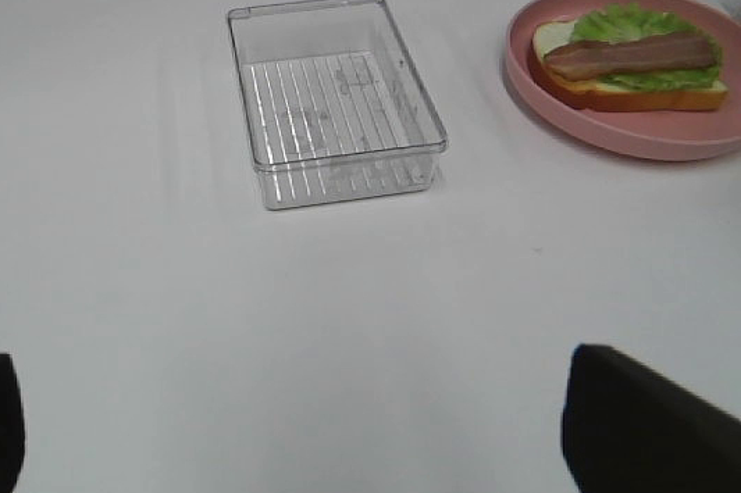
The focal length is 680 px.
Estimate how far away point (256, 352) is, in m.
0.411
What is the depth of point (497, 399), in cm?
39.0
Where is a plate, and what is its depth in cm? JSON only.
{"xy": [662, 135], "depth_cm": 52.5}
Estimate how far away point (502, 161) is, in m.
0.517
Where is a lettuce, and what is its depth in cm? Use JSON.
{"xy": [616, 24], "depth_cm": 58.2}
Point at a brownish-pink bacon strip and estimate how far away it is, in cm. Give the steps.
Position in the image: (579, 60)
Edge pixels: (547, 63), (711, 47)
Size in pixels = √((711 - 547)² + (63 - 47)²) = 165 px
Real size ≈ 13.0 cm
Depth = focal length × real size / size in pixels = 680 × 13.0 / 165 = 53.6 cm
